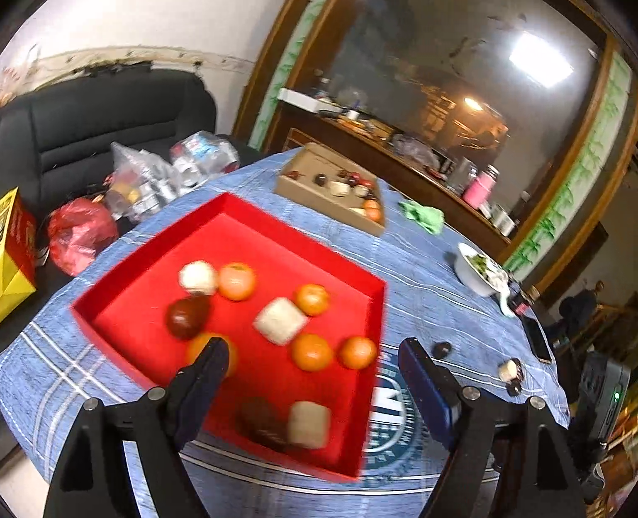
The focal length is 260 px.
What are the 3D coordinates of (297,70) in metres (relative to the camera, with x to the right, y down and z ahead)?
(-0.097, -0.900, 0.966)

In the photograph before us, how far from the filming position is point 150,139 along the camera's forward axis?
2.603ft

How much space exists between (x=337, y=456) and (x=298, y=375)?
0.079m

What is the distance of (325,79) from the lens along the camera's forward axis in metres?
1.111

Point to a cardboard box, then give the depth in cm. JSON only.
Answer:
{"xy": [327, 203], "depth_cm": 41.1}

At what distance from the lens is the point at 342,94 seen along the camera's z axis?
1.098m

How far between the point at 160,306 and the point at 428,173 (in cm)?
105.6

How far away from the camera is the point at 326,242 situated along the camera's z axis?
1.270ft

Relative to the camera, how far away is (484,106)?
0.790 meters

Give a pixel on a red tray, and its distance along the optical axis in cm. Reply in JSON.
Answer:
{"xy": [369, 381], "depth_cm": 20.1}

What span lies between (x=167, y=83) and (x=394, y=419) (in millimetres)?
1262

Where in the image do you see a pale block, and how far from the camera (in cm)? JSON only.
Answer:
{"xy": [279, 321], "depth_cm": 20.5}

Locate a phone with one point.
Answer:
(536, 342)

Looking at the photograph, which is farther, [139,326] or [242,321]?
[242,321]

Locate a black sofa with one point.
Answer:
(86, 124)

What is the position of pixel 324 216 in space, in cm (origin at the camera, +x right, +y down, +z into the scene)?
(0.9, -7.1, 42.1)

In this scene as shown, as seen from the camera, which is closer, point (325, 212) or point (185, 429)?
point (185, 429)

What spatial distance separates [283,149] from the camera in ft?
3.829

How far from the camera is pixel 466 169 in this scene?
83.7 cm

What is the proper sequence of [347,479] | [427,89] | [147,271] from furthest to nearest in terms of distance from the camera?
[427,89] > [147,271] > [347,479]

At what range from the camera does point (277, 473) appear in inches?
5.24

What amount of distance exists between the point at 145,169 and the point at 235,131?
80.9cm
